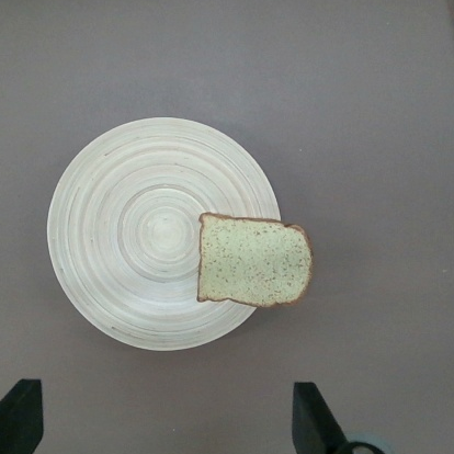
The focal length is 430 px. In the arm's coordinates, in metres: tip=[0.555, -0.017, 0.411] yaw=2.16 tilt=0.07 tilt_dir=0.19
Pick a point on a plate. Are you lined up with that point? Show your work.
Plate: at (128, 237)
Where the gripper would land: (197, 228)
Error right in the image ≈ -0.092 m
Error up in the image ≈ -0.010 m
Image right, in the arm's axes = (cos(yaw), sin(yaw)) = (cos(2.16), sin(2.16)) = (-0.556, 0.831)
Image up, in the arm's axes = (-sin(yaw), cos(yaw)) = (-0.831, -0.556)
Move = error right × image right + error up × image up = -0.092 × (-0.556, 0.831) + (-0.010) × (-0.831, -0.556) = (0.059, -0.071) m
New position = tip + move = (0.555, -0.017) + (0.059, -0.071) = (0.614, -0.088) m
Length of the move = √(0.059² + (-0.071)²) = 0.092 m
Lined up (within 0.02 m)? 0.092 ≥ 0.02, so no
